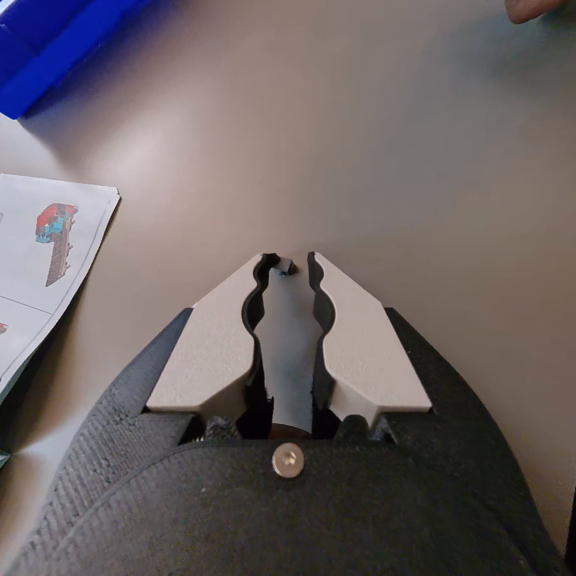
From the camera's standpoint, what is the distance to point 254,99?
0.190 m

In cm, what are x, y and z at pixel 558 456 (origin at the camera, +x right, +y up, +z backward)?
(11.7, -7.3, -11.4)

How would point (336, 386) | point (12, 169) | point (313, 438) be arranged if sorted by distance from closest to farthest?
point (336, 386), point (313, 438), point (12, 169)

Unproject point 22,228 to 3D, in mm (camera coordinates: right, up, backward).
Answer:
(-211, 47, -206)

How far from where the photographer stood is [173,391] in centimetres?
6.7

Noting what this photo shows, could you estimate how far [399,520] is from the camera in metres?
0.043

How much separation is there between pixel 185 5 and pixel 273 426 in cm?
34.5

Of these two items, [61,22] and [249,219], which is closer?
[249,219]

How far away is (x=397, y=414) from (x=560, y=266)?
13.3 centimetres

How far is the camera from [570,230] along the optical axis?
13.1 cm

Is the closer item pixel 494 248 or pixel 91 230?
pixel 494 248

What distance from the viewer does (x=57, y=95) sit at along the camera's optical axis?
235 millimetres

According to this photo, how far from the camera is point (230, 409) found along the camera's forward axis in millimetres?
70

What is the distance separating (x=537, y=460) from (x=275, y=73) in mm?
274

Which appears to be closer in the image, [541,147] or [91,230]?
[541,147]

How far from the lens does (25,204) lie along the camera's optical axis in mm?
212

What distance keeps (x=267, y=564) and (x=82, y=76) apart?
0.355 meters

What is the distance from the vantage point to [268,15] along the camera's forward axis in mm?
205

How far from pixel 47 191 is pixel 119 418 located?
241 mm

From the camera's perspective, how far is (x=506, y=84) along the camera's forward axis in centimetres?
15.4

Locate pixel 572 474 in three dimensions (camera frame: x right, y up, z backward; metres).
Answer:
(0.120, -0.079, -0.111)

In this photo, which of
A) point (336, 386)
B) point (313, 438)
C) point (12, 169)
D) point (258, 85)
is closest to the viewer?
point (336, 386)

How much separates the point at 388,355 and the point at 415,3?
249 mm
